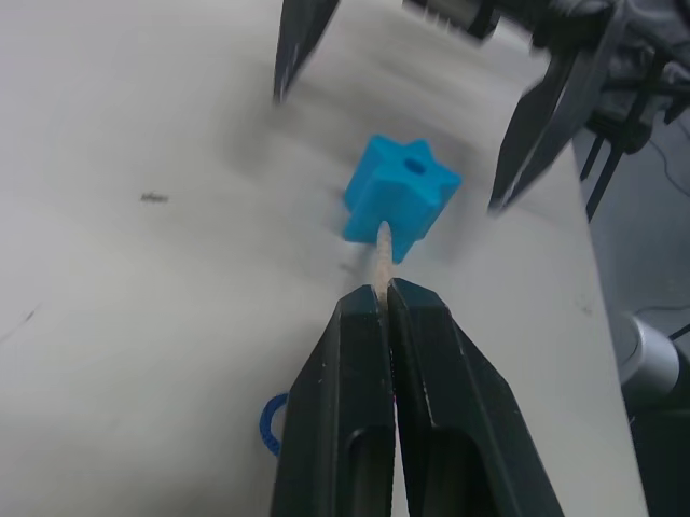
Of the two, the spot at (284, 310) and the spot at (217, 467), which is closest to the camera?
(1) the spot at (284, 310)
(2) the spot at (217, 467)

2

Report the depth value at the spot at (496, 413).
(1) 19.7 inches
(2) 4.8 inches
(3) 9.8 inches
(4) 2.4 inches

4

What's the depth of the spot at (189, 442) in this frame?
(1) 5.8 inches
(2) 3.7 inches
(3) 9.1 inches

2

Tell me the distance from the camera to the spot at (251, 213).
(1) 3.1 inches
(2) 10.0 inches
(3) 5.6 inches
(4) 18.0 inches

3

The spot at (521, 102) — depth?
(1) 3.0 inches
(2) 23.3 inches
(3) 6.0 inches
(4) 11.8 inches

3

